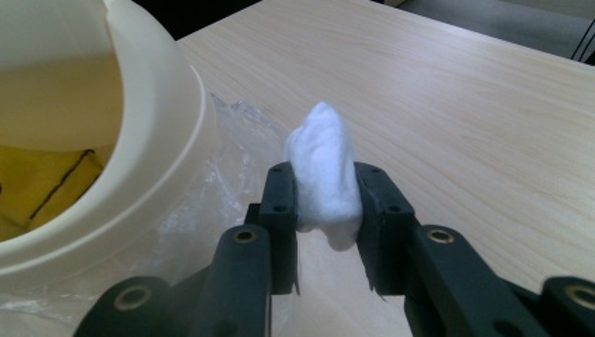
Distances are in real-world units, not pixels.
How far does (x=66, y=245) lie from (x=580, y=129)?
0.379 meters

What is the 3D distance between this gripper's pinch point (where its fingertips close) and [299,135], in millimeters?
25

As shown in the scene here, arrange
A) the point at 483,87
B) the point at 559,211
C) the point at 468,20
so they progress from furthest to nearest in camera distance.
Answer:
the point at 468,20
the point at 483,87
the point at 559,211

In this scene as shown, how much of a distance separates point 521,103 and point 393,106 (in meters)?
0.124

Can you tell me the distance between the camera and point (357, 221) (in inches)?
3.59

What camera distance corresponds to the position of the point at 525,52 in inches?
13.95

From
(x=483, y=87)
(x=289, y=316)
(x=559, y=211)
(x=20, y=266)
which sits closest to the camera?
(x=20, y=266)

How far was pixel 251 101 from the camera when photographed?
353 mm

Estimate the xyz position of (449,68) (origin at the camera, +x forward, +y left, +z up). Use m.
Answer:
(0.351, -0.177, 0.116)

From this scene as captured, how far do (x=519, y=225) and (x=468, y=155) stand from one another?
0.072 meters

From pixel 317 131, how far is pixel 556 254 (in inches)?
7.99

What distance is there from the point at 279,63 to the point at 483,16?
1696mm

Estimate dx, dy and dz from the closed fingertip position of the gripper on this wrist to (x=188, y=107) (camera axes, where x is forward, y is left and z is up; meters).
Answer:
(0.020, 0.056, 0.033)

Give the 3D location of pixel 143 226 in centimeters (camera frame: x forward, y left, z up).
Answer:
(11.8, 6.0, -2.3)

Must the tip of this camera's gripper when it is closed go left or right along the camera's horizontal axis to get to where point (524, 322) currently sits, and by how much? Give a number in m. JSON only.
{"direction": "right", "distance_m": 0.026}

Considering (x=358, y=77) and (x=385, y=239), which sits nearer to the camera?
(x=385, y=239)

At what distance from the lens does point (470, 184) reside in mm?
249

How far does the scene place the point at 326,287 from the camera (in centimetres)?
21.1

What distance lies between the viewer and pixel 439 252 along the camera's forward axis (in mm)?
64

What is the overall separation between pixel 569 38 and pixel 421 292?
1.879 metres

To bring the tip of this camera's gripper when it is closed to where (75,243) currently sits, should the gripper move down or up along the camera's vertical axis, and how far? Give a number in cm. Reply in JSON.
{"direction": "down", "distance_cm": 1.9}

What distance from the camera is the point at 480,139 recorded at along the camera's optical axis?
0.911 feet

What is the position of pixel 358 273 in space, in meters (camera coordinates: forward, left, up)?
(0.215, -0.043, -0.074)

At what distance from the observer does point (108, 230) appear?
10.8 cm

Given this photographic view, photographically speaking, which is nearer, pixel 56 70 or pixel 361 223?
pixel 361 223

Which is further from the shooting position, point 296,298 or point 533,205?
point 533,205

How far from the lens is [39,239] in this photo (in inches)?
3.88
